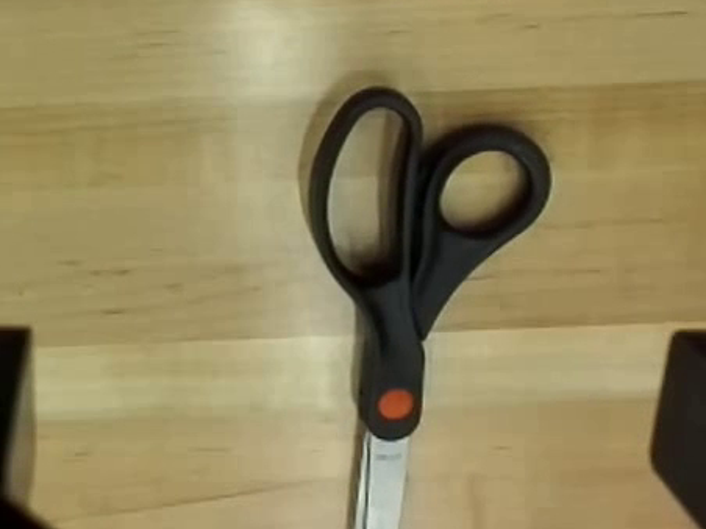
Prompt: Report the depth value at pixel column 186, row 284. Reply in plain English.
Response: Maybe 35.2 cm.

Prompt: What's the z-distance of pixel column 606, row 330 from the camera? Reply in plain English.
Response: Roughly 38.3 cm from the viewpoint.

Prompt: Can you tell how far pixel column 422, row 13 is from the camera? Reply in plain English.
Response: Looks like 33.3 cm.

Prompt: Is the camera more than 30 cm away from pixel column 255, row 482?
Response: Yes

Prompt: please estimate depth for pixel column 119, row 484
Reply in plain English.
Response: Estimated at 37.4 cm.

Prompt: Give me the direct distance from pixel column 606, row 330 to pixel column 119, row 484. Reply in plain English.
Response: Estimated: 16.4 cm.

